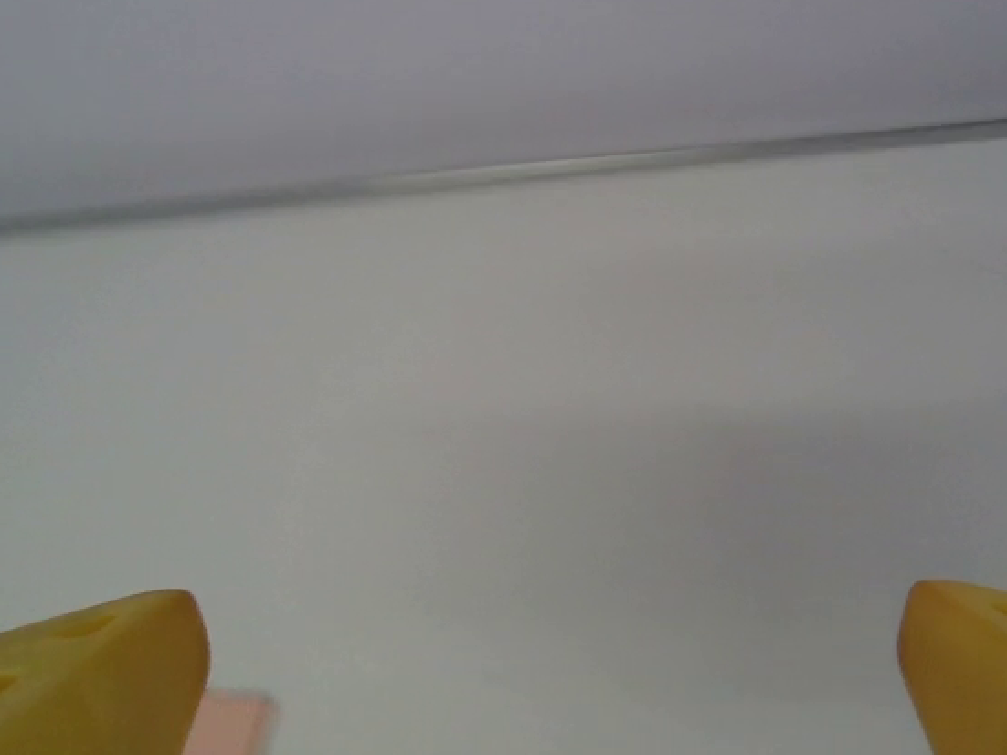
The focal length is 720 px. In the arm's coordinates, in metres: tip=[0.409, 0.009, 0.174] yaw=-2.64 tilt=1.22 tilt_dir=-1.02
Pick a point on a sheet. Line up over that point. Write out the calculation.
Sheet: pixel (225, 737)
Spot straight below the gripper: below the picture
Gap right in the picture ≈ -0.138 m
Gap up in the picture ≈ 0.035 m
Picture right, in the arm's axes = (cos(yaw), sin(yaw)) = (cos(-2.64), sin(-2.64)) = (-0.877, -0.481)
Picture up, in the arm's axes = (-sin(yaw), cos(yaw)) = (0.481, -0.877)
Move = gap right * picture right + gap up * picture up = -0.138 * (-0.877, -0.481) + 0.035 * (0.481, -0.877) = (0.138, 0.036) m
New position = tip + move = (0.409, 0.009) + (0.138, 0.036) = (0.547, 0.045) m
Distance to move = sqrt(0.138^2 + 0.036^2) = 0.143 m
Lined up before moving (within 0.02 m)? 0.143 >= 0.02, so no
